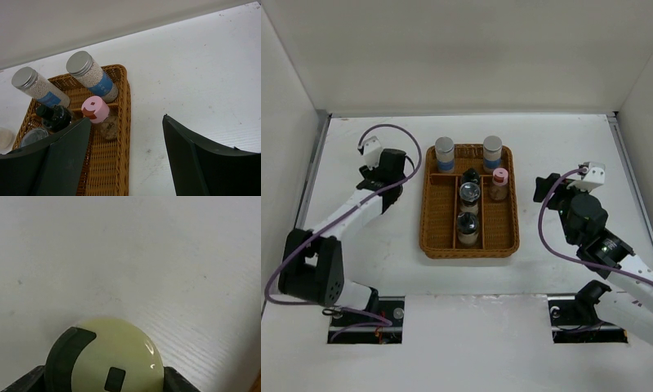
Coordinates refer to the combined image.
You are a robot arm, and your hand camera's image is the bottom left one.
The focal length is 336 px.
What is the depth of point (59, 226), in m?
0.260
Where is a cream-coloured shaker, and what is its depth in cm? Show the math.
Pixel: (105, 376)
Edge pixels: (45, 377), (163, 377)
Size in pixels = 163 - 45 = 118 px
Actual size ≈ 4.7 cm
Distance = focal length × actual size / size in pixels = 336 × 4.7 / 118 = 13.4 cm
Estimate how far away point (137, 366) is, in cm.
13.2
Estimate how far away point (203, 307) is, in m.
0.270
